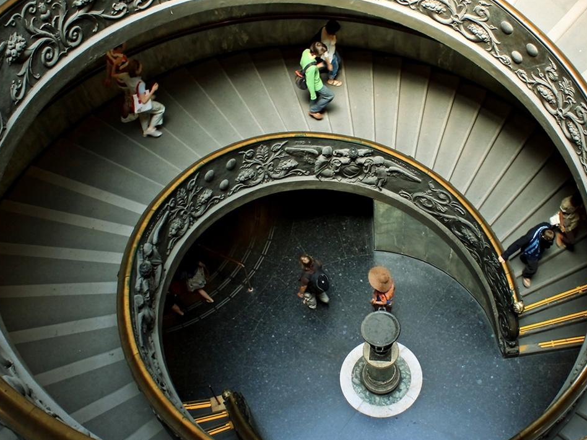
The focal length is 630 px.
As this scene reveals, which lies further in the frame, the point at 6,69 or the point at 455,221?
the point at 455,221

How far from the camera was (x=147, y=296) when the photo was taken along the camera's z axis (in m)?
9.08

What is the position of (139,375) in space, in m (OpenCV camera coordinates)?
(-1.72, 1.75, 7.26)

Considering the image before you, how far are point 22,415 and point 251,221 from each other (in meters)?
9.81

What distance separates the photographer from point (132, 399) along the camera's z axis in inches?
305

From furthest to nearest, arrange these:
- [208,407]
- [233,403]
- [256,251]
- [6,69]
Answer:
[256,251] > [208,407] > [233,403] > [6,69]

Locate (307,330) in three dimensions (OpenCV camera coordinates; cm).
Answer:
(28, 210, 1189)

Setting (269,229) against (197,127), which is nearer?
(197,127)

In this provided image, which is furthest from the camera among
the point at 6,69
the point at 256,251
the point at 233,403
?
the point at 256,251

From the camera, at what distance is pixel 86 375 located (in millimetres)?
7964

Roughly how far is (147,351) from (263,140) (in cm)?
393

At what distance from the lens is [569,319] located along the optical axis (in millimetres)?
9779

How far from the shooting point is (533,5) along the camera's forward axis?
28.0 feet

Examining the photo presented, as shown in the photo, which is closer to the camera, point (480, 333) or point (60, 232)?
point (60, 232)

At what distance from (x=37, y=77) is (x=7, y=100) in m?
0.56

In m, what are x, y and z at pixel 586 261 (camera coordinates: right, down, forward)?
(4.59, 0.65, 9.47)

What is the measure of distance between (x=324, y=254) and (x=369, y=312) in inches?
68.6

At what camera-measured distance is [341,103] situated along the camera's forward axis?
11417 mm

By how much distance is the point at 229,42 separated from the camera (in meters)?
11.7

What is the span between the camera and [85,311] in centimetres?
871

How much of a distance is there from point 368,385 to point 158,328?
3.72 m

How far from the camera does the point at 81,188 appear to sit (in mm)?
10057

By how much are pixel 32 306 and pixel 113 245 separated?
53.8 inches
